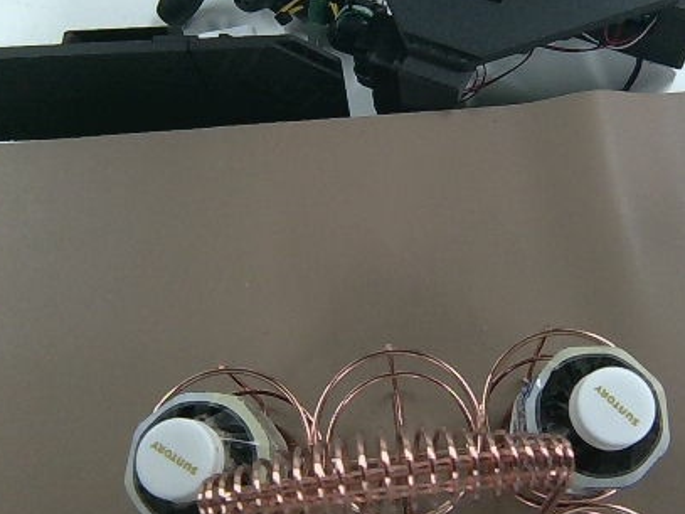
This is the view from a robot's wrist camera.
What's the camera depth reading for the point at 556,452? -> Maybe 0.281 m.
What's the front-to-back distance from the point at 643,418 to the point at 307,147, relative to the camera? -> by 0.297 m
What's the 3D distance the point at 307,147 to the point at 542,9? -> The distance is about 0.207 m.
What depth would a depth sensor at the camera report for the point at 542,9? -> Roughly 0.579 m.
